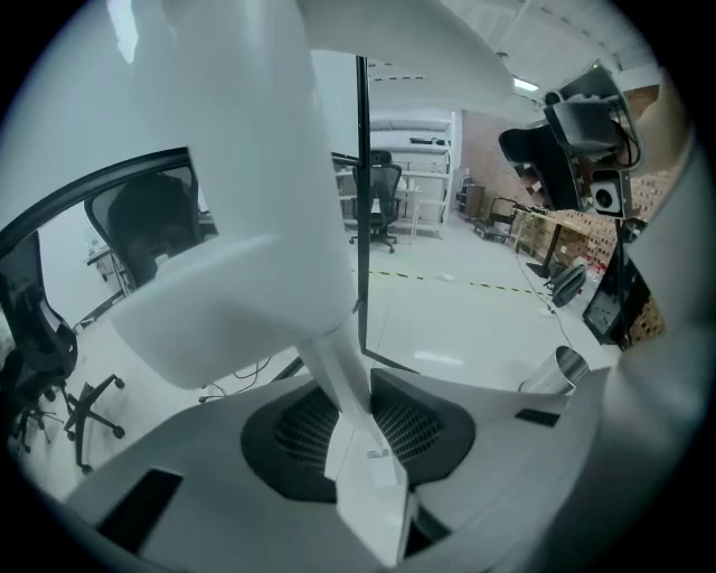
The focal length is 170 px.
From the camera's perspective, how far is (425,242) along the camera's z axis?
2446mm

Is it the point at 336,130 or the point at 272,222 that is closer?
the point at 272,222

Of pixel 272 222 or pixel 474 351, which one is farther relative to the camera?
pixel 474 351

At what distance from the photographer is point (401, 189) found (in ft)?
6.374

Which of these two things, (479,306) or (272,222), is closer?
(272,222)

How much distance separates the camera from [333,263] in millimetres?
60

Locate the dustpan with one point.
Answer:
[374, 492]

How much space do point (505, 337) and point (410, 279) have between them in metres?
0.897

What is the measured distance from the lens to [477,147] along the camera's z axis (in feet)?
12.982

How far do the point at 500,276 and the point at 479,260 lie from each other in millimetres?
435

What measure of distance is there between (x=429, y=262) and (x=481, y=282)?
605 mm

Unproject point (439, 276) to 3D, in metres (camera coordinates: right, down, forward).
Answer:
(0.837, -0.039, 1.533)

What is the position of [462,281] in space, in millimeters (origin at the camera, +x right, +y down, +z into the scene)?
(1061, 4, 1465)

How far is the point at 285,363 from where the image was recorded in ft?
2.700

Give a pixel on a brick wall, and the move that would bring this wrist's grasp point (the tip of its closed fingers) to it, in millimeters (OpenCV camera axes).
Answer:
[487, 158], offset (3910, -3631, 3380)

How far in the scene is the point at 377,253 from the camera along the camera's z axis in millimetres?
2041

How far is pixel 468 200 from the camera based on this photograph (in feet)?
12.717

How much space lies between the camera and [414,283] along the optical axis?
145.3cm

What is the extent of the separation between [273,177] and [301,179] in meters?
0.010
